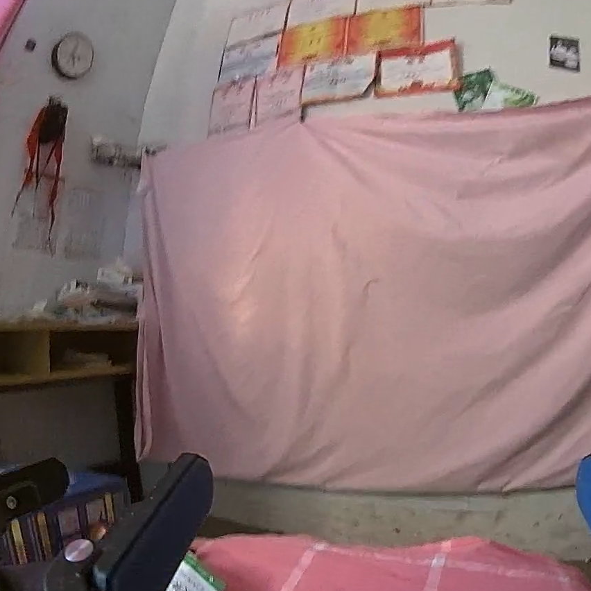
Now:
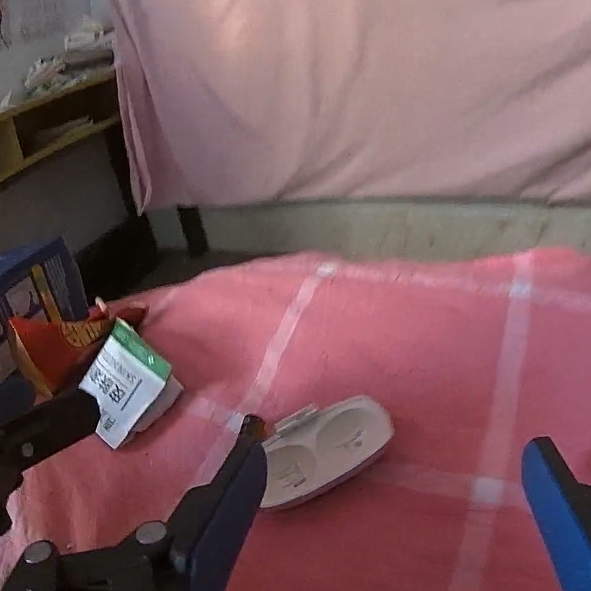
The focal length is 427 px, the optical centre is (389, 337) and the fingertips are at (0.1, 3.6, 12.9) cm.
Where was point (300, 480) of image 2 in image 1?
out of view
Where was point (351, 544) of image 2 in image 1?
out of view
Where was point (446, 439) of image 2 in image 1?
out of view
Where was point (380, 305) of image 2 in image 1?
[352, 568]
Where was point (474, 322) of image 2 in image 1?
[408, 578]
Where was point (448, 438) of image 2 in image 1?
out of view
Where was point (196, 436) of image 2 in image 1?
out of view
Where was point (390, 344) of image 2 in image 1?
[358, 588]
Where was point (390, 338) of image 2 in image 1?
[358, 585]
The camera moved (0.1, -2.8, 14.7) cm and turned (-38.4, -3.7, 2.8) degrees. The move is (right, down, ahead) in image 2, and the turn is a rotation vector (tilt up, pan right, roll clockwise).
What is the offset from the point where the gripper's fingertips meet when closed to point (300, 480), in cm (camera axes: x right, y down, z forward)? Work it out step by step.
In image 1: out of view, so can't triangulate
Estimated depth ~ 13.8 cm
Right of the camera ~ -3.0 cm
Down from the camera ~ 4.9 cm
Offset = (right, down, depth) - fingertips = (-3.0, 4.9, 13.8) - (0.1, 3.6, 12.9) = (-3.1, 1.3, 0.9) cm
Would closing now pinch that exact spot? maybe
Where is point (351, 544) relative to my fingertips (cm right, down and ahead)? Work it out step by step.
In image 1: out of view, so can't triangulate
Estimated depth ~ 12.8 cm
Right of the camera ~ -1.2 cm
Down from the camera ~ 6.8 cm
Offset = (right, down, depth) - fingertips = (-1.2, 6.8, 12.8) - (0.1, 3.6, 12.9) = (-1.3, 3.2, -0.1) cm
Would closing now pinch that exact spot? no
